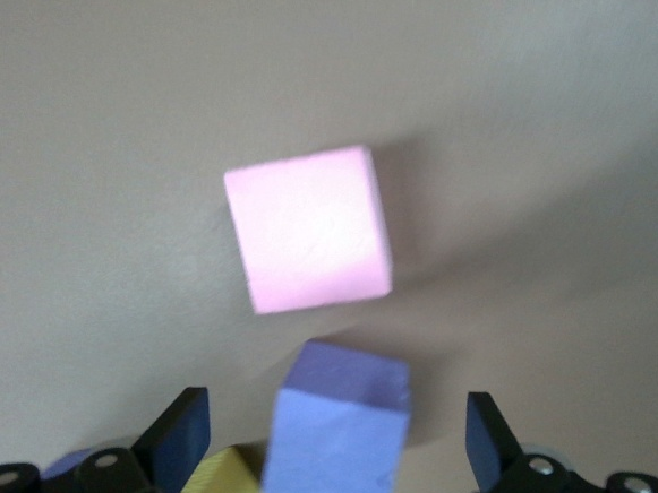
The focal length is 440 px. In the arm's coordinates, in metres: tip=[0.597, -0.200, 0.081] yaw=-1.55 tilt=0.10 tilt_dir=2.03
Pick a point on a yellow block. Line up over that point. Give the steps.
Yellow block: at (222, 487)
Where the gripper would land: (362, 337)
Error right in the image ≈ -0.078 m
Error up in the image ≈ -0.081 m
Image right, in the arm's axes = (cos(yaw), sin(yaw)) = (cos(-1.55), sin(-1.55)) = (0.021, -1.000)
Image up, in the arm's axes = (-sin(yaw), cos(yaw)) = (1.000, 0.021)
Move = error right × image right + error up × image up = -0.078 × (0.021, -1.000) + (-0.081) × (1.000, 0.021) = (-0.083, 0.076) m
Target = tip + move = (0.597, -0.200) + (-0.083, 0.076) = (0.514, -0.124) m
Distance to move = √((-0.083)² + 0.076²) = 0.113 m
Lined up already (within 0.02 m)? 0.113 ≥ 0.02, so no
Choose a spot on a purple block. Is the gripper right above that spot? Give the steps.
Purple block: at (343, 399)
Where the gripper would land: (362, 337)
Error right in the image ≈ -0.002 m
Error up in the image ≈ -0.011 m
Image right, in the arm's axes = (cos(yaw), sin(yaw)) = (cos(-1.55), sin(-1.55)) = (0.021, -1.000)
Image up, in the arm's axes = (-sin(yaw), cos(yaw)) = (1.000, 0.021)
Move = error right × image right + error up × image up = -0.002 × (0.021, -1.000) + (-0.011) × (1.000, 0.021) = (-0.011, 0.002) m
Target = tip + move = (0.597, -0.200) + (-0.011, 0.002) = (0.586, -0.198) m
Distance to move = √((-0.011)² + 0.002²) = 0.011 m
Lined up (within 0.02 m)? 0.011 < 0.02, so yes
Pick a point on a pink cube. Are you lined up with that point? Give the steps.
Pink cube: at (306, 213)
Where the gripper would land: (362, 337)
Error right in the image ≈ -0.014 m
Error up in the image ≈ 0.074 m
Image right, in the arm's axes = (cos(yaw), sin(yaw)) = (cos(-1.55), sin(-1.55)) = (0.021, -1.000)
Image up, in the arm's axes = (-sin(yaw), cos(yaw)) = (1.000, 0.021)
Move = error right × image right + error up × image up = -0.014 × (0.021, -1.000) + 0.074 × (1.000, 0.021) = (0.074, 0.016) m
Target = tip + move = (0.597, -0.200) + (0.074, 0.016) = (0.671, -0.184) m
Distance to move = √(0.074² + 0.016²) = 0.076 m
Lined up (within 0.02 m)? 0.076 ≥ 0.02, so no
